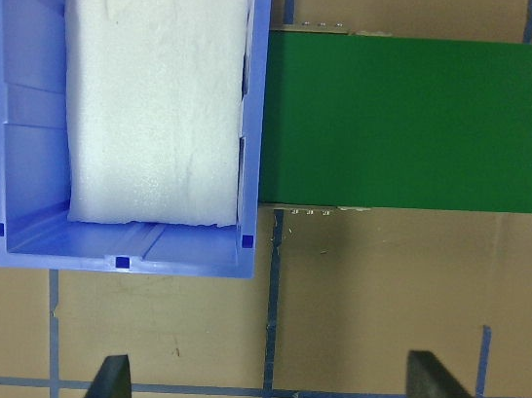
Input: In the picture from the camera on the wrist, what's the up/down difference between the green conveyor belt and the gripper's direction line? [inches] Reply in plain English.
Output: Target offset 3.9 inches up.
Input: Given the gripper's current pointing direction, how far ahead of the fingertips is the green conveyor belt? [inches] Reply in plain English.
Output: 9.9 inches from the fingertips.
